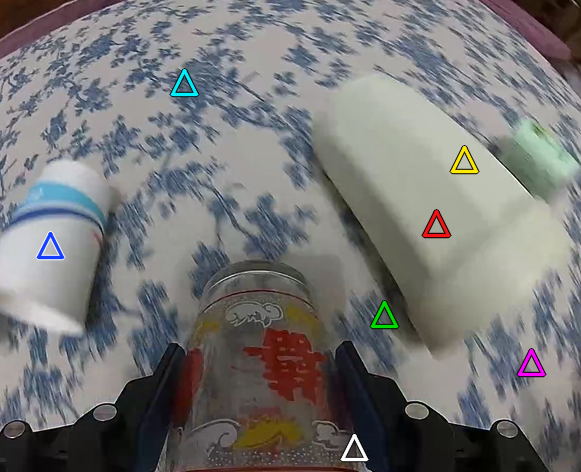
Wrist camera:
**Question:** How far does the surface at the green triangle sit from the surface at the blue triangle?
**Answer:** ~7 inches.

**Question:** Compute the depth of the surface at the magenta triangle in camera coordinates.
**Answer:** ~6 inches.

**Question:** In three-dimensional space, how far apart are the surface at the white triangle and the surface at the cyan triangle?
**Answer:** ~11 inches.

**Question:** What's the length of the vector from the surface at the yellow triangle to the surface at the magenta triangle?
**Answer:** ~6 inches.

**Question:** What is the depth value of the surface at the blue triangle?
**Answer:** ~5 inches.

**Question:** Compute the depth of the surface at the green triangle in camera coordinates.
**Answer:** ~7 inches.

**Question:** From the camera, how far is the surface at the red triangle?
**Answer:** ~5 inches.

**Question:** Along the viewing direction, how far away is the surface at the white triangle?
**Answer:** ~3 inches.

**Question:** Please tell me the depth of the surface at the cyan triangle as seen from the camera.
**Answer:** ~10 inches.

